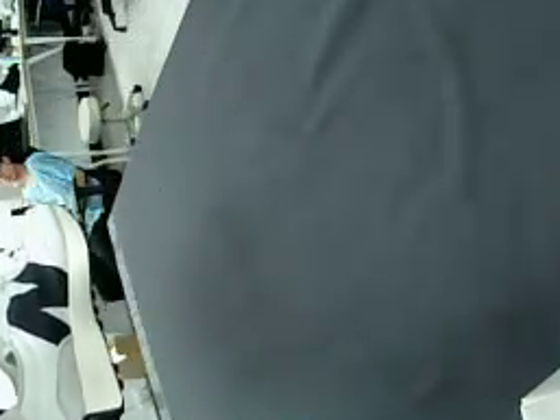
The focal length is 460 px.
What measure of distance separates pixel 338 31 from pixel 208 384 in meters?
0.650

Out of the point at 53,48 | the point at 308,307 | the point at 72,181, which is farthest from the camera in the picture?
the point at 53,48

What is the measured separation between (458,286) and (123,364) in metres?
2.621

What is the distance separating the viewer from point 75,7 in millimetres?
3207

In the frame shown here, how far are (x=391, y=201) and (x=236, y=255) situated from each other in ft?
1.032

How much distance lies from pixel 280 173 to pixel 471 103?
27.8cm

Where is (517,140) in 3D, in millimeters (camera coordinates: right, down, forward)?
(183, -59, 318)

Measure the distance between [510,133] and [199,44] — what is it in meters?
0.531

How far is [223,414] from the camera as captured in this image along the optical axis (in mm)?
766

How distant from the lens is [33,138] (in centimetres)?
323.1

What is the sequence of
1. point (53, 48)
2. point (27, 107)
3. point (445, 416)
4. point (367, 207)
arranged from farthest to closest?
point (53, 48)
point (27, 107)
point (367, 207)
point (445, 416)

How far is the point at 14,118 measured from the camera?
3569mm

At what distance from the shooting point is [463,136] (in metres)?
0.359

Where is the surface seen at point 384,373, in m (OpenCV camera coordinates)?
(0.113, 0.163, 0.446)

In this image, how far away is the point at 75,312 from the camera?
38.3 centimetres

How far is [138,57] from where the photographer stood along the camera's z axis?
10.108 feet

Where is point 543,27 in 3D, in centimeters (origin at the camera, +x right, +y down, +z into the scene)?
(20.0, -14.1, 28.3)

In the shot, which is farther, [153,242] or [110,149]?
[110,149]

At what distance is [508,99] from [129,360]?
269.9 centimetres

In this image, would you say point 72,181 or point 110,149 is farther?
point 110,149

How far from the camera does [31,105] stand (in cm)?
333.2

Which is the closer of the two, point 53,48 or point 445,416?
point 445,416

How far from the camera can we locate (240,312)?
2.257 ft
